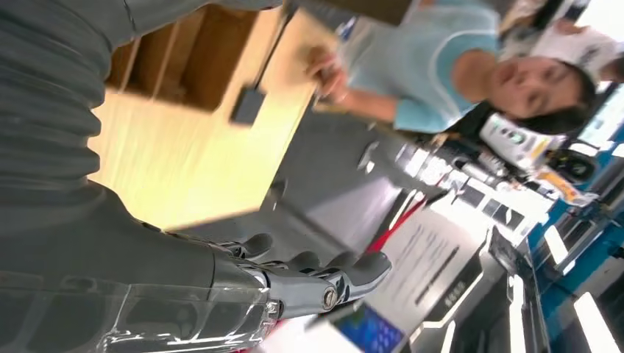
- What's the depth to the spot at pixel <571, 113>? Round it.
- Roughly 73cm
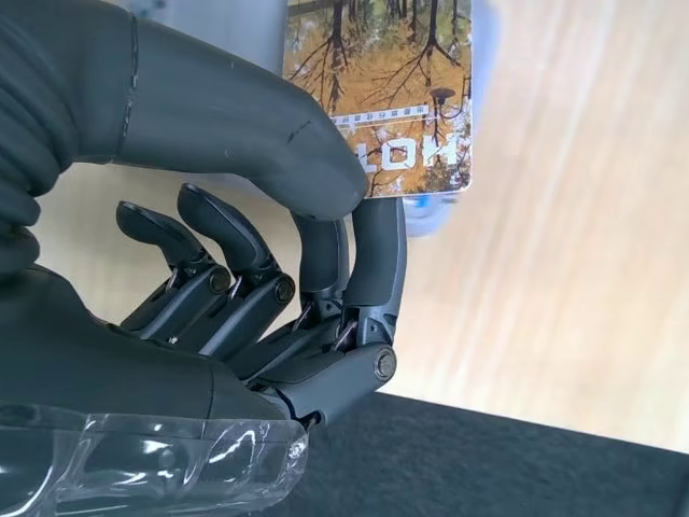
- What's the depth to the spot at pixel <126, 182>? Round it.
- Roughly 19cm
